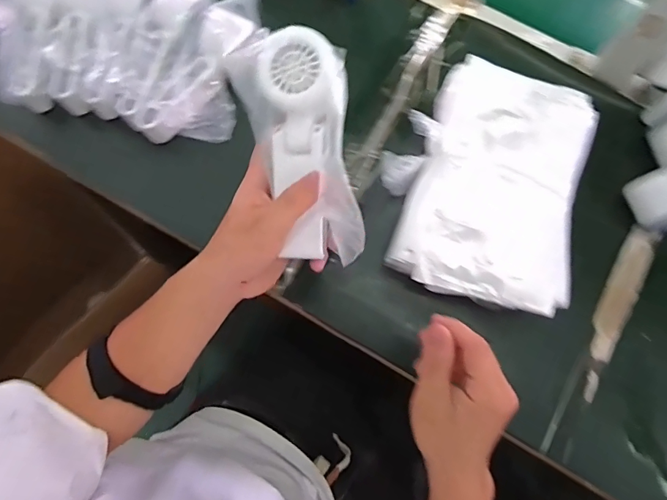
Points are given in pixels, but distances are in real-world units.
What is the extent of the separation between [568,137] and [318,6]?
12.97 inches

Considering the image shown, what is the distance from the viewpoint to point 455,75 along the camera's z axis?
462 millimetres

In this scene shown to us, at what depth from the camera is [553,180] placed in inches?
17.50

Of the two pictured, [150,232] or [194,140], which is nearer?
[194,140]

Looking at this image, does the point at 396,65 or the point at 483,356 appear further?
the point at 396,65

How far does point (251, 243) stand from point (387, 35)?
0.359 m

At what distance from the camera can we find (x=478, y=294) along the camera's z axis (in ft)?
1.412

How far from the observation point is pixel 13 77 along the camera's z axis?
18.54 inches

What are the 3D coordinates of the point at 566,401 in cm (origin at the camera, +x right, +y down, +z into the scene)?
(23.6, 15.3, 44.7)

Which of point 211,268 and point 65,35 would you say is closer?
point 211,268

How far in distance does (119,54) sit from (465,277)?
16.72 inches

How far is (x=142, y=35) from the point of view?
1.546 ft

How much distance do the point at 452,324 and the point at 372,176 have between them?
0.673 ft

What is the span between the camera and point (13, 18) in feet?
1.549

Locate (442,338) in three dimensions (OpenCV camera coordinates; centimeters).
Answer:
(8.2, 6.8, 33.5)

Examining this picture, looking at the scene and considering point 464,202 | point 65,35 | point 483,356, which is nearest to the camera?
point 483,356

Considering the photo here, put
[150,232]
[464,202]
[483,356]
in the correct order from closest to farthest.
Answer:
[483,356], [464,202], [150,232]

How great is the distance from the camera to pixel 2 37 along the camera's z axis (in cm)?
45.8

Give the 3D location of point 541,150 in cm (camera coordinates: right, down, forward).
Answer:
(20.9, -10.0, 44.2)

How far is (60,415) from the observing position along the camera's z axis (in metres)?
0.338

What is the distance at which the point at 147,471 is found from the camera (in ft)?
1.531

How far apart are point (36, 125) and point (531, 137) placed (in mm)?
554

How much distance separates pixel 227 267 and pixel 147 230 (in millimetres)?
345
